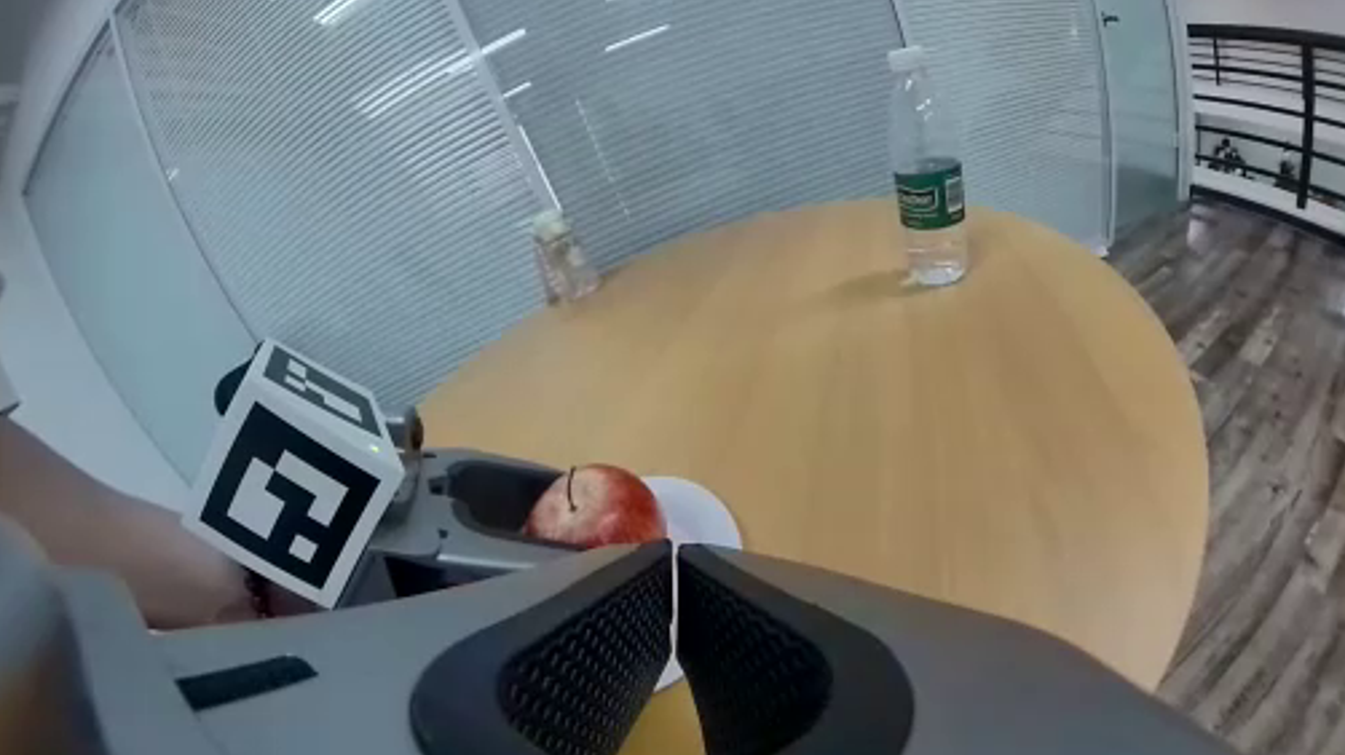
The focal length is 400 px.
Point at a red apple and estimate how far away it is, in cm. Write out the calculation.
Position in the image: (598, 504)
Endpoints: (532, 512), (655, 499)
Size in the image = √((655 - 532)² + (512 - 499)²) = 124 px
True size ≈ 6.7 cm
Depth = focal length × true size / size in the image = 400 × 6.7 / 124 = 21.6 cm
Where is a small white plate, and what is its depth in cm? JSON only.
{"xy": [700, 518], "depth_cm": 24.5}
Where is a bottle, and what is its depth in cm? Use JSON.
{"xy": [925, 127], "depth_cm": 29.8}
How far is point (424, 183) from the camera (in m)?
0.879
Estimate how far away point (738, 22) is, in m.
0.836
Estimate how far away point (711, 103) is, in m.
0.912
